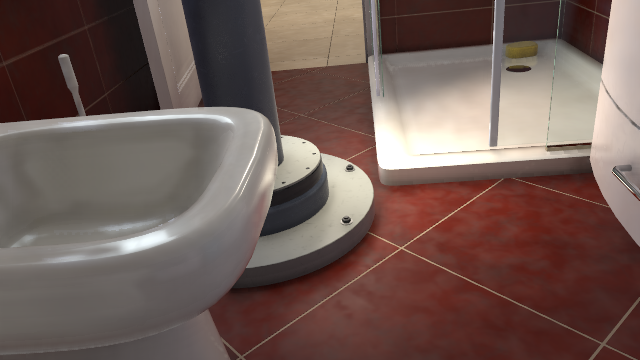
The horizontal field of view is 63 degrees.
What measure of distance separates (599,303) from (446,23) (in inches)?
62.67

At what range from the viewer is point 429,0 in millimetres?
2163

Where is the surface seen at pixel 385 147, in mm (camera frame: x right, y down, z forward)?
(174, -86, 1389)

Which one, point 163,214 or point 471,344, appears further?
point 471,344

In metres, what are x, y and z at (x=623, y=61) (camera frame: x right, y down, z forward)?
(0.534, -0.208, 0.921)

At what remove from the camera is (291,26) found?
3317 millimetres

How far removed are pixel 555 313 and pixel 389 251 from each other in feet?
1.066

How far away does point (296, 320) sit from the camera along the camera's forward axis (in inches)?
35.65

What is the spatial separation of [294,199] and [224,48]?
33.0 centimetres

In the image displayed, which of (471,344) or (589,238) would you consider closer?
(471,344)

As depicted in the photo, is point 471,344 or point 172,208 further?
point 471,344

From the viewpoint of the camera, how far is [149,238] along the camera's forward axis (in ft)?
1.450

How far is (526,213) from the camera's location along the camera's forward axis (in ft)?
3.697

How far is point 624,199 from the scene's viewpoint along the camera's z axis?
3.053ft

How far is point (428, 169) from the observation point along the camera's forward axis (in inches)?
50.19

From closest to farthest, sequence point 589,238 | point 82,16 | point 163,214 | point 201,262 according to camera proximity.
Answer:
point 201,262
point 163,214
point 589,238
point 82,16

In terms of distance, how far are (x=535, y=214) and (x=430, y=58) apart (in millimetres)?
1216

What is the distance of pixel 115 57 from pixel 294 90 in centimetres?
69.8

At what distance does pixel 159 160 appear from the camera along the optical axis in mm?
739

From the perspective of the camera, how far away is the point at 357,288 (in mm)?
964

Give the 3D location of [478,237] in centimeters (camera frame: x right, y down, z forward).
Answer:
(32.3, 11.7, 106.7)

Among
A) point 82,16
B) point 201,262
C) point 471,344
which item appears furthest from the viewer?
point 82,16

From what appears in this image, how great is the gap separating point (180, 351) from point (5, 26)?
0.920m
